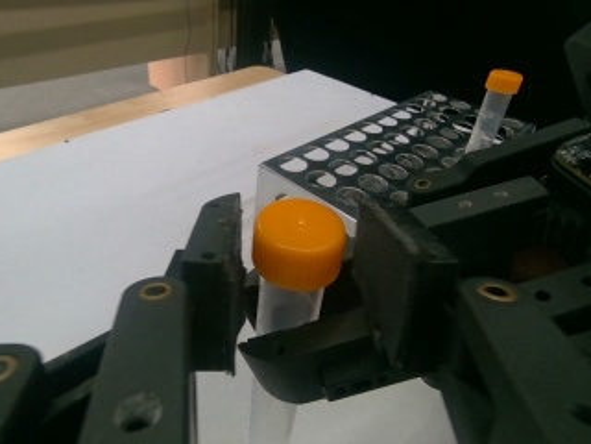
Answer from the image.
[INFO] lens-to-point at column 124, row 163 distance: 14.8 inches.
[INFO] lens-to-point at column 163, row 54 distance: 62.6 inches.
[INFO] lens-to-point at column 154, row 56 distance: 61.6 inches.
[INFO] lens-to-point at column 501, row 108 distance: 11.6 inches.
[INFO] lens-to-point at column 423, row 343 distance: 3.0 inches.
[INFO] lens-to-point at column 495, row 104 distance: 11.5 inches.
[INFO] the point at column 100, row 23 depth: 53.9 inches.
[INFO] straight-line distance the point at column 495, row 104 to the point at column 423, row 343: 10.5 inches.
